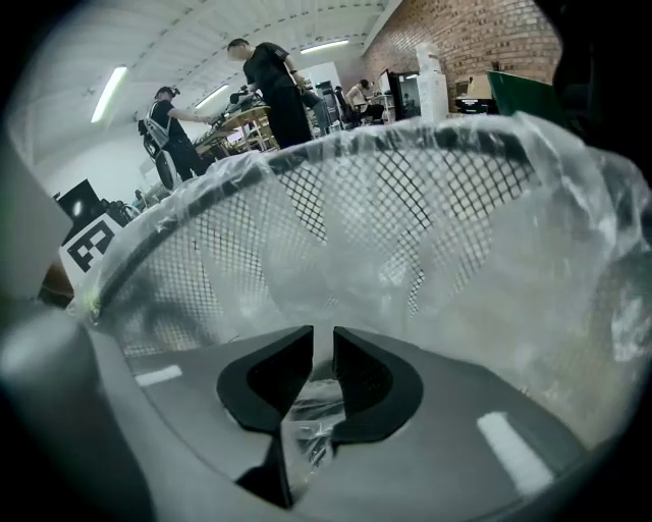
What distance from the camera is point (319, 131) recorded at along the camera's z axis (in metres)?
3.479

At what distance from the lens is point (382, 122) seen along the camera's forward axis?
2.500 meters

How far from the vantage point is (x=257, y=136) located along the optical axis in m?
3.760

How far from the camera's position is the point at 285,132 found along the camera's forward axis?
1.534m

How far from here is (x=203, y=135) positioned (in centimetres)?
129.1
